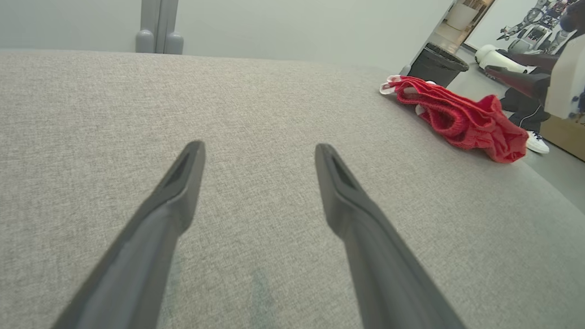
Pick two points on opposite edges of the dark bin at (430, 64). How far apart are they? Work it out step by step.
True size ≈ 18.5 cm
Endpoints: (417, 57), (454, 78)
Size in the image = √((454 - 417)² + (78 - 57)²) = 43 px
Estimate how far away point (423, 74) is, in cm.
113.3
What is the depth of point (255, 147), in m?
0.222
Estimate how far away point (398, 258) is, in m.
0.062
